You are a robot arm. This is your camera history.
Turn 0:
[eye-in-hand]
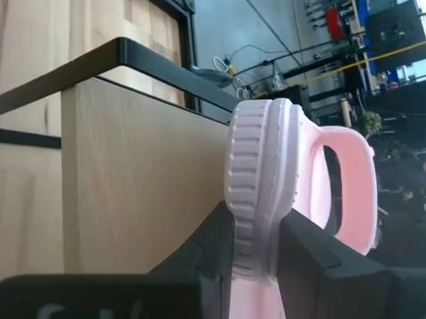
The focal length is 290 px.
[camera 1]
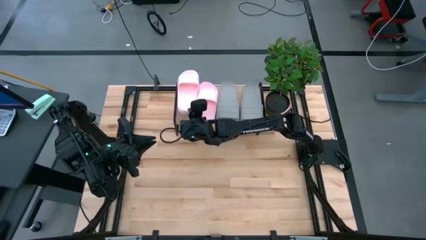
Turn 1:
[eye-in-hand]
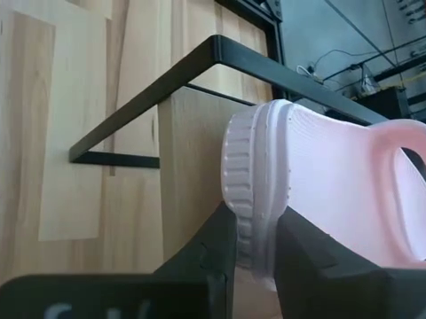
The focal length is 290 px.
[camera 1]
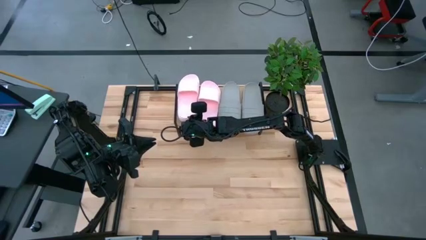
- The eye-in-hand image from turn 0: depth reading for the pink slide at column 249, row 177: 0.09 m
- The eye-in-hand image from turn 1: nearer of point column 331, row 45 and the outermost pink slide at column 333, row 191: the outermost pink slide at column 333, row 191
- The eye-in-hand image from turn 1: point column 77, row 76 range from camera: 0.24 m
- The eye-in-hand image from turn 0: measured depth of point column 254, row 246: 0.09 m
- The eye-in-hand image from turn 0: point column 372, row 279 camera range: 0.04 m
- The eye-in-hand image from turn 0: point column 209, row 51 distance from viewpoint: 2.18 m
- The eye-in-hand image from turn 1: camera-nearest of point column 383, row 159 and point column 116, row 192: point column 383, row 159
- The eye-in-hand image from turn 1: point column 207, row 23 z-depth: 0.36 m
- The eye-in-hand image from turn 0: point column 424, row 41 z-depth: 2.12 m
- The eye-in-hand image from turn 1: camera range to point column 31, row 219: 0.20 m
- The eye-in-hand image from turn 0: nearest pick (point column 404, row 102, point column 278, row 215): point column 278, row 215
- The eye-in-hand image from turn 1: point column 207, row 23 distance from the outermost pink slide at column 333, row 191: 0.30 m
